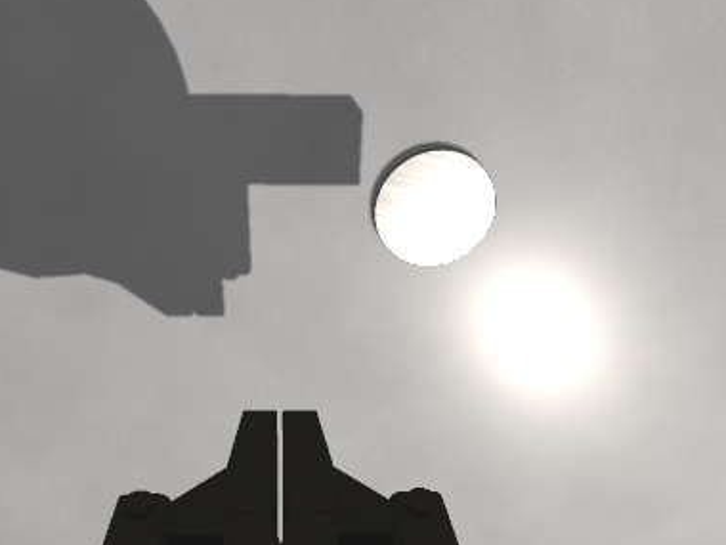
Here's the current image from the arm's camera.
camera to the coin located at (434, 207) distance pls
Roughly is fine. 14 cm
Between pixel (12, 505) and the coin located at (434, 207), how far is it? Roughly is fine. 14 cm
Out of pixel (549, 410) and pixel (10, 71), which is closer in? pixel (10, 71)
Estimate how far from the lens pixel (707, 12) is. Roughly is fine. 13 cm
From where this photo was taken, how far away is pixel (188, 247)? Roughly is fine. 14 cm
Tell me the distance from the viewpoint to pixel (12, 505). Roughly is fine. 16 cm
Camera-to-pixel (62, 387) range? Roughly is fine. 15 cm
